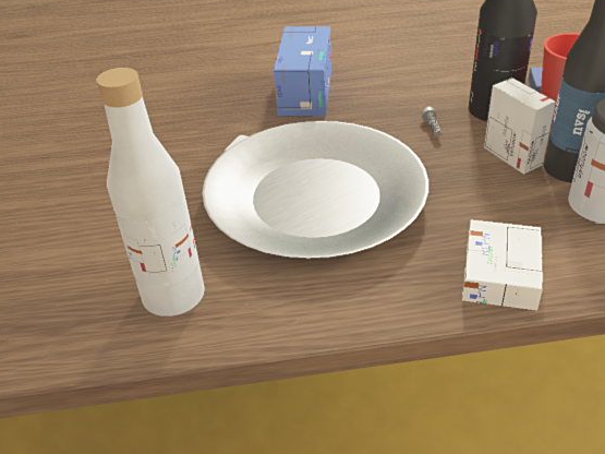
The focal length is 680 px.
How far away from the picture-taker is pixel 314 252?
26.09 inches

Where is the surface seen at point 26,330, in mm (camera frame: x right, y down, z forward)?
(-254, 95, 635)

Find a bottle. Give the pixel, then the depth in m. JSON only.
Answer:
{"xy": [148, 201], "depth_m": 0.551}

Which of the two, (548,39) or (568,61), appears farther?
(548,39)

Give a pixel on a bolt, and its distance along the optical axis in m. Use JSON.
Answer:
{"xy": [431, 118], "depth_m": 0.850}

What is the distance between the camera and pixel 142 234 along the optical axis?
0.572m

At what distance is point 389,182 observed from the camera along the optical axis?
76.2cm

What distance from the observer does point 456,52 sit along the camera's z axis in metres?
1.011

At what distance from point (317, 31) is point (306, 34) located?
1.8 centimetres

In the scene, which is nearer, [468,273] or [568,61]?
[468,273]

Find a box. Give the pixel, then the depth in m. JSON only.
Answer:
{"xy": [504, 265], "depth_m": 0.621}

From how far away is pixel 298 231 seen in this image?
713 millimetres

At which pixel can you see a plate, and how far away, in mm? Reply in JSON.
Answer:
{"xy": [315, 189], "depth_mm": 767}

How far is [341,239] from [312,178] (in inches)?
4.62

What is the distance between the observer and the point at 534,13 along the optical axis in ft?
2.559

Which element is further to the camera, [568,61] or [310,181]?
[310,181]

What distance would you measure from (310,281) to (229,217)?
0.390 feet

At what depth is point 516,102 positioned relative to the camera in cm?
74.0

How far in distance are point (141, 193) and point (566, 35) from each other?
1.829 feet

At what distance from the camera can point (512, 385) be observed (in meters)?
1.593

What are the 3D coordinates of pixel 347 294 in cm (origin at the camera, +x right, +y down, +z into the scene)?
(4.3, 6.4, 64.6)
